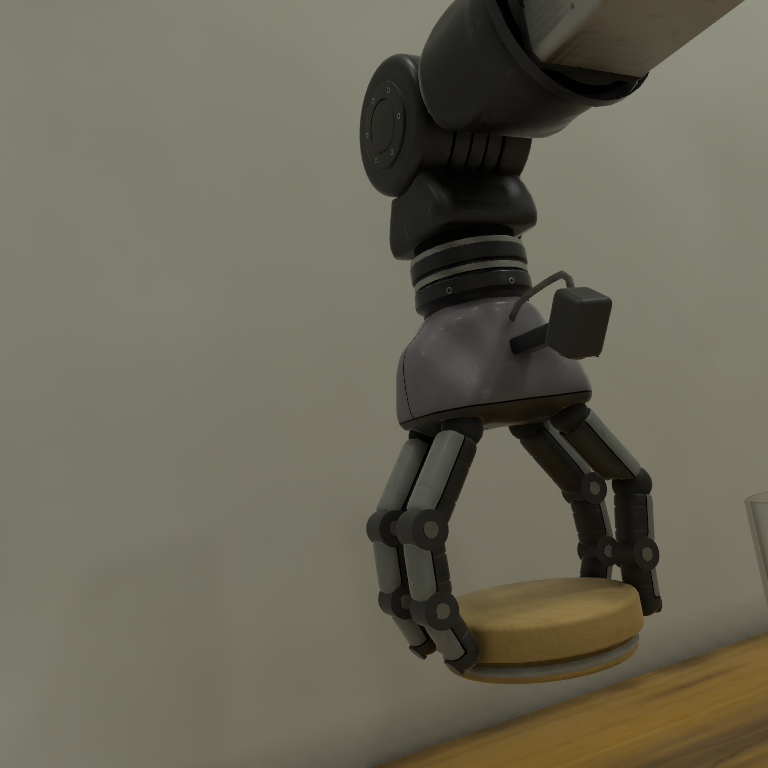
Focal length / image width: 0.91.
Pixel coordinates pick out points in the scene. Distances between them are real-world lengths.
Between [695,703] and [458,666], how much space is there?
361 millimetres

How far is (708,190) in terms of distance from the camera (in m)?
0.791

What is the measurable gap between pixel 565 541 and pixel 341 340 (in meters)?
0.273

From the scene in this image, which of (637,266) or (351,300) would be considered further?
(637,266)

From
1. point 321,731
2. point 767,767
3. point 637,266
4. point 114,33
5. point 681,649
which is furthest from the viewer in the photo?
point 637,266

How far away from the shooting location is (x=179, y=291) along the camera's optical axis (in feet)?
1.792

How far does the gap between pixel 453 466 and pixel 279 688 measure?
30.5cm

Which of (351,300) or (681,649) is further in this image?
(681,649)

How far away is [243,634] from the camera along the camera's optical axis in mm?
520

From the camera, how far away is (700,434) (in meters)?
0.723

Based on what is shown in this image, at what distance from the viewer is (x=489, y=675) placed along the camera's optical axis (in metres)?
0.305

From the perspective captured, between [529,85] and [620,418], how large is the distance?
46.8 cm

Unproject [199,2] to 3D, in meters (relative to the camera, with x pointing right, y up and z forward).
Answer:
(-0.156, 0.322, 0.596)

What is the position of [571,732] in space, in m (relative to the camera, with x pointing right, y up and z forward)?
(0.143, -0.267, 0.540)

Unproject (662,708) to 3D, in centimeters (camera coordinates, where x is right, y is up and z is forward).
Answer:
(22.0, -25.6, 55.8)

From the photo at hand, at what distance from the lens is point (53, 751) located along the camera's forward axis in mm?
462

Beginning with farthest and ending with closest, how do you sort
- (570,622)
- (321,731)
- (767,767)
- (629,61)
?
1. (321,731)
2. (767,767)
3. (570,622)
4. (629,61)

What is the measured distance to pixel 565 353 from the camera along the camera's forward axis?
282mm

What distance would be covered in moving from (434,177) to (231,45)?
35.9cm

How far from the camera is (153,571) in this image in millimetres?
504

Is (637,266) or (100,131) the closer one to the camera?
(100,131)

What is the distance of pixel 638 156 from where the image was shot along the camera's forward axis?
0.759 meters

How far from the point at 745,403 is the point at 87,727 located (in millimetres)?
682
